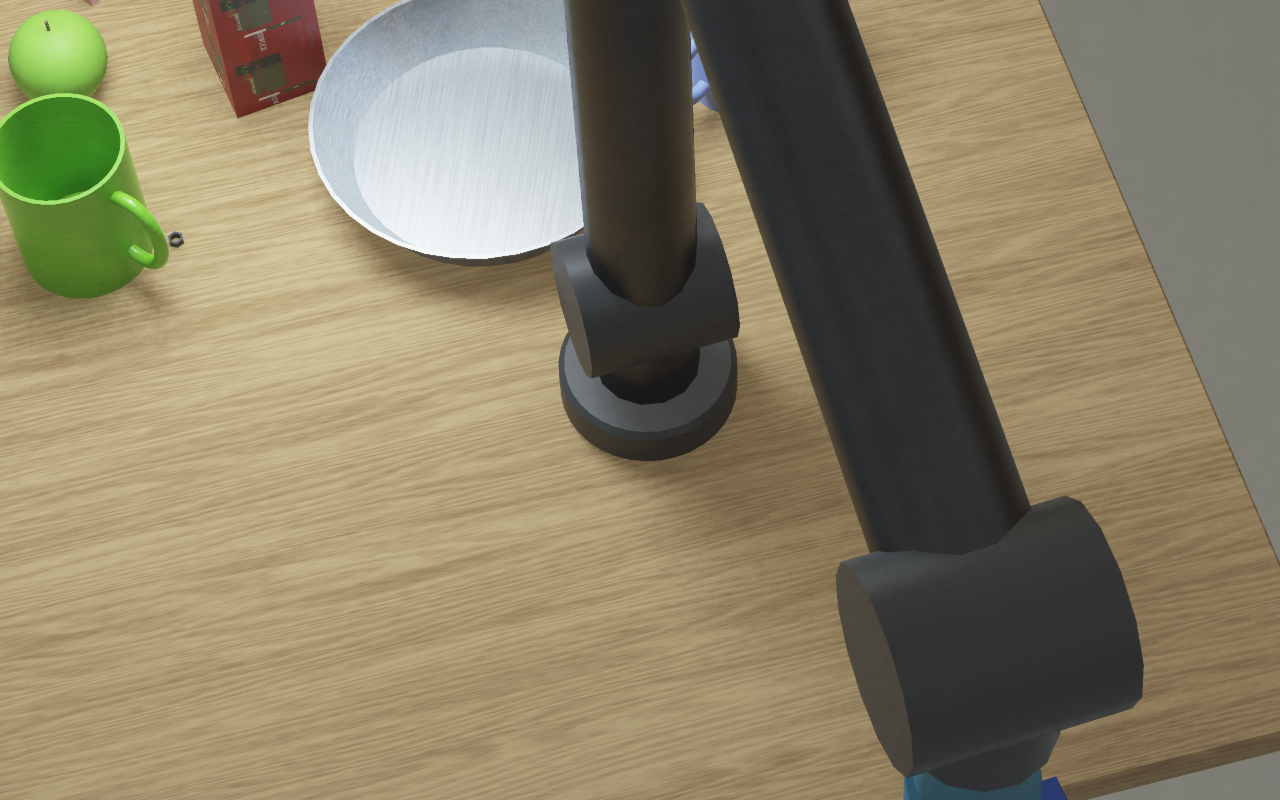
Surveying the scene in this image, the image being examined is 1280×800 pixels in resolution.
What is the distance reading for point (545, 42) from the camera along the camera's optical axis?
2.028 meters

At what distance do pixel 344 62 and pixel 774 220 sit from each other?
87.5 cm

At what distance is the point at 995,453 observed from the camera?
113.8 cm

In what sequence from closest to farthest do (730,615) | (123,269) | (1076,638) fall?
(1076,638)
(730,615)
(123,269)

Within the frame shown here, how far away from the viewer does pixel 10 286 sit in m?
1.946

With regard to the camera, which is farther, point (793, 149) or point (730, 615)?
point (730, 615)

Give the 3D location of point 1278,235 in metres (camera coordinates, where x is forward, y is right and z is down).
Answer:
(3.063, 0.695, -0.179)

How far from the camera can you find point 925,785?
122.0 centimetres

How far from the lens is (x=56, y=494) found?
185.9cm

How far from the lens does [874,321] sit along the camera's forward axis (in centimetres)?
114.5

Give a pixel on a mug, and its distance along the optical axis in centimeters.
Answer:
(85, 225), 187.1 centimeters

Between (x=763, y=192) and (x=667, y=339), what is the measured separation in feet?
1.922

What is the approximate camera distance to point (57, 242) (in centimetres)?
188.1

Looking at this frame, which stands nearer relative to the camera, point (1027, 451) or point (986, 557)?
point (986, 557)

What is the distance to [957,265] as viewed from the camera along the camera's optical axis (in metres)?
1.934

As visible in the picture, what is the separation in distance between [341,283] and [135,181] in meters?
0.156

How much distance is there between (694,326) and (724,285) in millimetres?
32

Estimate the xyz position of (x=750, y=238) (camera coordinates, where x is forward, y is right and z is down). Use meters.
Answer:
(1.951, 0.077, -0.112)
